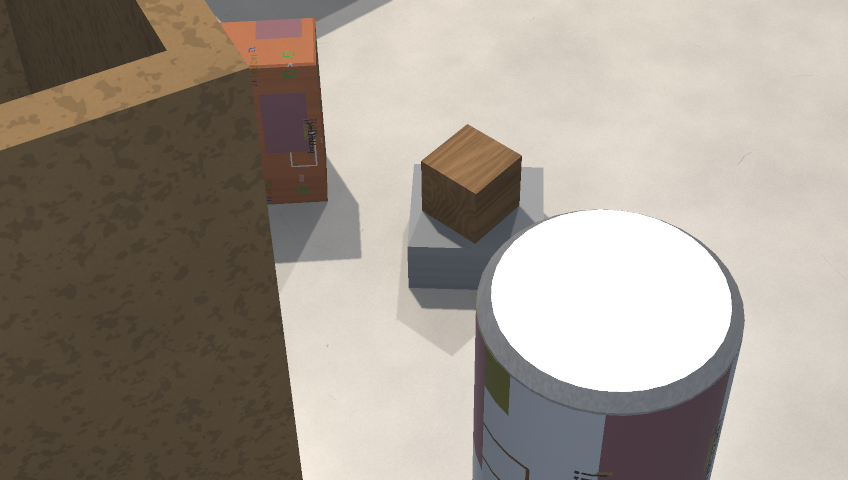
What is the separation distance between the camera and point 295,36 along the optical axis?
542 millimetres

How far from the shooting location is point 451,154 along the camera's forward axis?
0.532 m

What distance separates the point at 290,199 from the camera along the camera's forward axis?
22.90 inches

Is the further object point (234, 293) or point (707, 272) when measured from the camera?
point (707, 272)

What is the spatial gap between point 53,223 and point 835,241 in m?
0.351

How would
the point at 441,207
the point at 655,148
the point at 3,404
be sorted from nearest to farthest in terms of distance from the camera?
the point at 3,404, the point at 441,207, the point at 655,148

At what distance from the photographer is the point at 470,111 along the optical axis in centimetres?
62.0

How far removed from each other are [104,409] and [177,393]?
0.061ft

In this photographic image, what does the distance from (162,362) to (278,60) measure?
0.669 feet

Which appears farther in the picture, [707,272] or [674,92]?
[674,92]

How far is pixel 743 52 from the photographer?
2.112 feet

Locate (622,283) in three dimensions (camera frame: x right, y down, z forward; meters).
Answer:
(0.055, 0.012, 0.408)

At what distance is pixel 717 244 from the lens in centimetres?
56.7

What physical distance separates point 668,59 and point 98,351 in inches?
14.47

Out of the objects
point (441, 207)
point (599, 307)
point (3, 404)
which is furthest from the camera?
point (441, 207)

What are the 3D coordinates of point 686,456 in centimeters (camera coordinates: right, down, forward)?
(7.3, 6.0, 40.8)

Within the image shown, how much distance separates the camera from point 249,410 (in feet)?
1.252

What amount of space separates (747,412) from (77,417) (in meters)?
0.254

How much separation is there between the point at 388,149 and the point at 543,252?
0.199m

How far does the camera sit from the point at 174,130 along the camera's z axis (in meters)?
0.305

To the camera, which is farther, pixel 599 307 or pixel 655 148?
pixel 655 148

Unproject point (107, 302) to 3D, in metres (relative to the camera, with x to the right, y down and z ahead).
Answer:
(-0.071, 0.014, 0.330)

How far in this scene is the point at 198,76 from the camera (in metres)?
0.302
